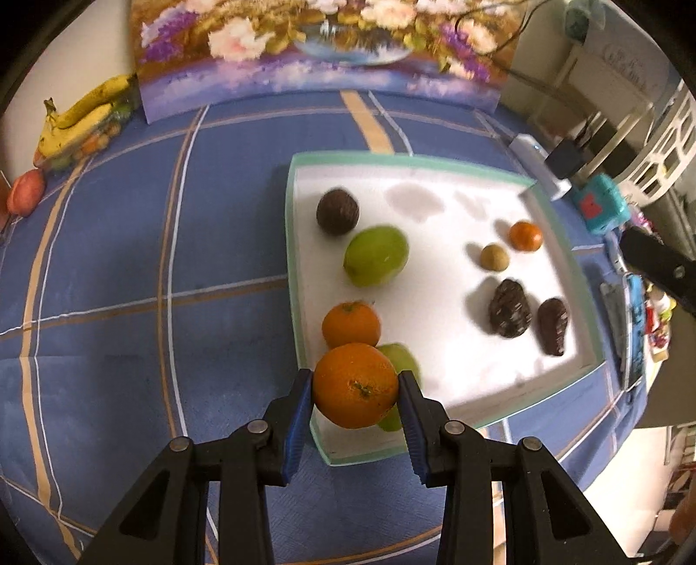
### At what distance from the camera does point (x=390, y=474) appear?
15.3 cm.

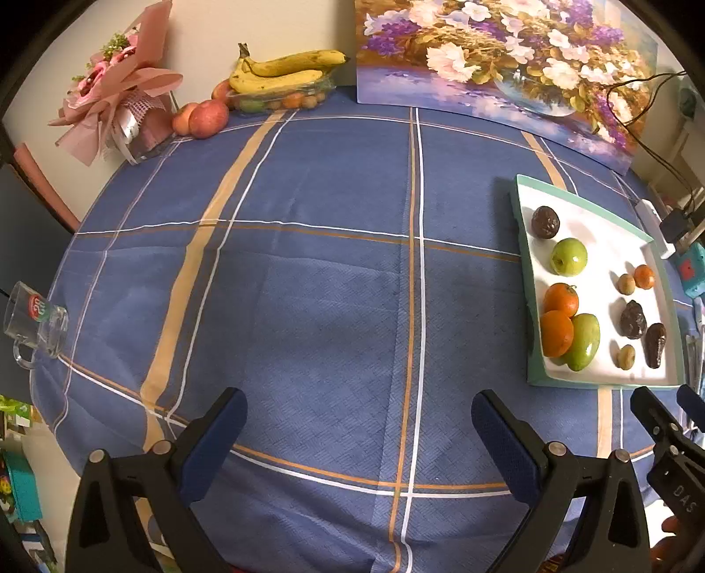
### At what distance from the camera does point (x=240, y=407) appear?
9.5 cm.

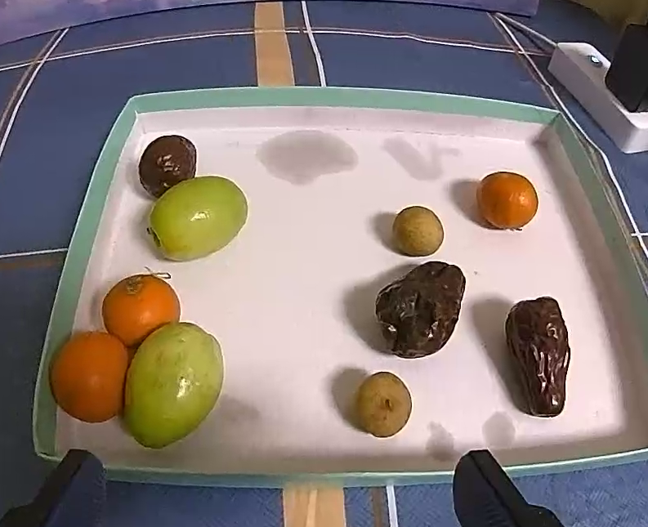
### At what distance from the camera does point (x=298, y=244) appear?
26.2 cm.

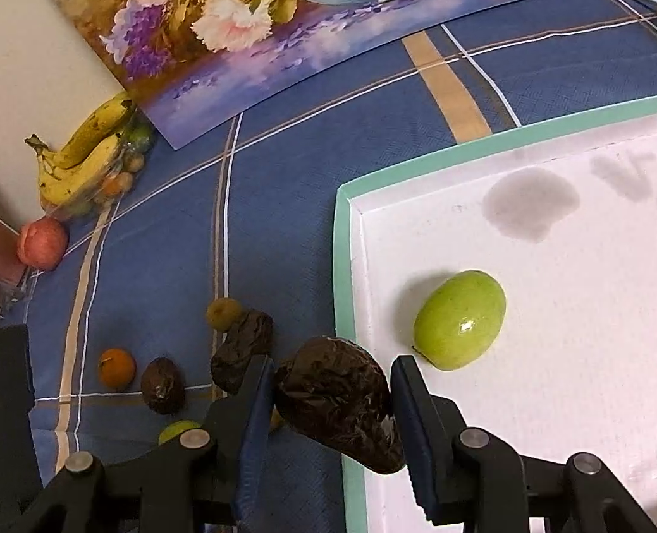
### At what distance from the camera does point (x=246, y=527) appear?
19.2 cm.

